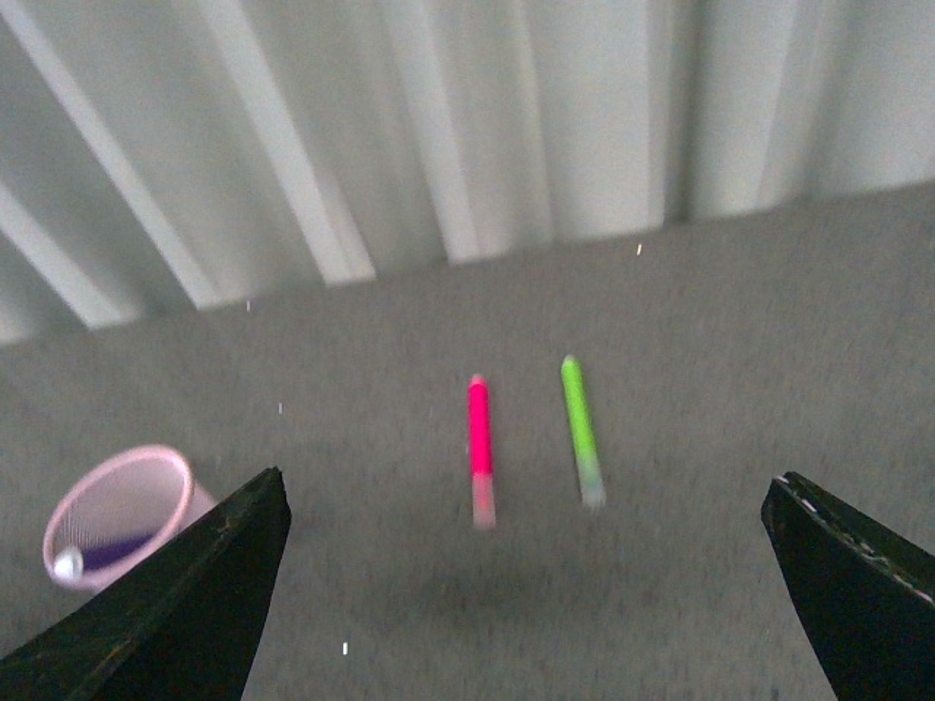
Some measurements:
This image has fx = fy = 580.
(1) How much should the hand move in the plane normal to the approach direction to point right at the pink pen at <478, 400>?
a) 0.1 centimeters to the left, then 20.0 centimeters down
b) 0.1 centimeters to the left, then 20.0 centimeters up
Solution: a) 0.1 centimeters to the left, then 20.0 centimeters down
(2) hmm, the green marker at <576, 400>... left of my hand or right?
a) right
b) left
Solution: a) right
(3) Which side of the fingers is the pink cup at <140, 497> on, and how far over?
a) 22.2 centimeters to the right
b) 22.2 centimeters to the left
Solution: b) 22.2 centimeters to the left
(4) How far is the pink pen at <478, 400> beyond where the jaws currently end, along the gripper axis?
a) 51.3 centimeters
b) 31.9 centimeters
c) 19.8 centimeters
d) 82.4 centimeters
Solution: b) 31.9 centimeters
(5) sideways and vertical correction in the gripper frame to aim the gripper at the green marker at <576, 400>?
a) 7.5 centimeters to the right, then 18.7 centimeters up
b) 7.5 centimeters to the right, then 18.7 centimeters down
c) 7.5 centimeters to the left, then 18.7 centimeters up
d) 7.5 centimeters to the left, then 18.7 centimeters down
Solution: b) 7.5 centimeters to the right, then 18.7 centimeters down
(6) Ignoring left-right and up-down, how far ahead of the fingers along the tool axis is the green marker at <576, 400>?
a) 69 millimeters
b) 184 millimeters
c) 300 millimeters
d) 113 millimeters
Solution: c) 300 millimeters
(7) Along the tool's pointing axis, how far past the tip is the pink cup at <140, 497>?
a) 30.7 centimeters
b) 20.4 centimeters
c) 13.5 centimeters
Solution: b) 20.4 centimeters
